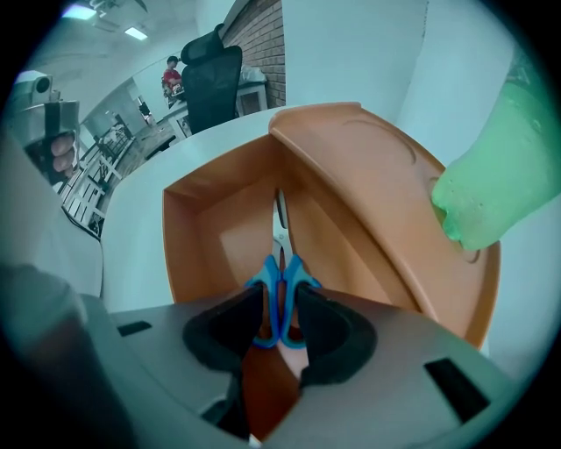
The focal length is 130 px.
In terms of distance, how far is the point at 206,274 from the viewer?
0.11 metres

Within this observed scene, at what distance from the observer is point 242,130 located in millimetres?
254

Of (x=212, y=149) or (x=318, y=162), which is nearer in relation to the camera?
(x=318, y=162)

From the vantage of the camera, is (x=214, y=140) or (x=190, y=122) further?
(x=190, y=122)

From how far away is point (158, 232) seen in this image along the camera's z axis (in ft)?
0.49

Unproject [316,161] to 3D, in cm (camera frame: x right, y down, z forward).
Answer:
(2.7, -4.4, 9.0)

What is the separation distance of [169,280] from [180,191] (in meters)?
0.09

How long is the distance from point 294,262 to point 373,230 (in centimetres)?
7.3

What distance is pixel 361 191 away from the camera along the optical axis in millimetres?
75

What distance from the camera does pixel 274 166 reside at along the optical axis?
0.15 metres

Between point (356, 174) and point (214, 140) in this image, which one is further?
point (214, 140)

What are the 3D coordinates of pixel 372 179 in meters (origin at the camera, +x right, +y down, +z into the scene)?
(0.064, -0.030, 0.079)

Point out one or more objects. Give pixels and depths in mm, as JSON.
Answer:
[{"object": "orange box", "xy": [206, 223], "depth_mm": 143}]

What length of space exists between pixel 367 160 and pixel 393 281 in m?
0.09

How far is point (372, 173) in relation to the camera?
81 millimetres

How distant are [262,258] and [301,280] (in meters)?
0.04

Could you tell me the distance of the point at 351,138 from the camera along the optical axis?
0.335 ft

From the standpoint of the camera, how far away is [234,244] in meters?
0.13
